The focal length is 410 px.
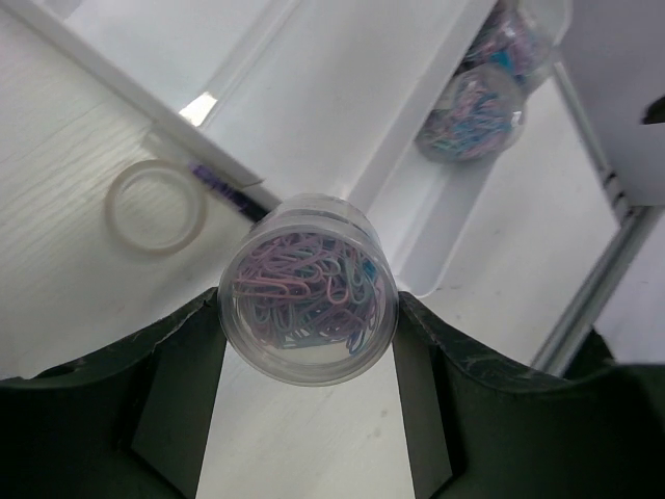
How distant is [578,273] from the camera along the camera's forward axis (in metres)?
0.415

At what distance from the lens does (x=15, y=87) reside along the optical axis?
192mm

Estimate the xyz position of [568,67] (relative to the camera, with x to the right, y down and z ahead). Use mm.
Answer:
(251, -191, 414)

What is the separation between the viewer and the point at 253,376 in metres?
0.258

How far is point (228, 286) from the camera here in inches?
5.02

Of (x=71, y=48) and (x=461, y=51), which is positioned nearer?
(x=71, y=48)

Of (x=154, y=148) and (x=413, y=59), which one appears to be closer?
(x=154, y=148)

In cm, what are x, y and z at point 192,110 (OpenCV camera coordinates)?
(-7.4, -8.0, 22.6)

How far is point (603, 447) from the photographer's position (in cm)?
4.0

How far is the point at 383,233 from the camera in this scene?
0.972 feet

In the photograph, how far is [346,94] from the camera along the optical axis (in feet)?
0.888

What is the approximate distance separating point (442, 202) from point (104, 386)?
0.283m

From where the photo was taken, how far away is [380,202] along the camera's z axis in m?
0.292

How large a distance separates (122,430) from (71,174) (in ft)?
0.578

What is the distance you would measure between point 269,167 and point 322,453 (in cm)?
20.0

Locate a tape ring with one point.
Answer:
[156,208]

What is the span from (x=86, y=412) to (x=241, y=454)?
22.2cm

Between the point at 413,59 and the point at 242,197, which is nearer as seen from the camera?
the point at 242,197
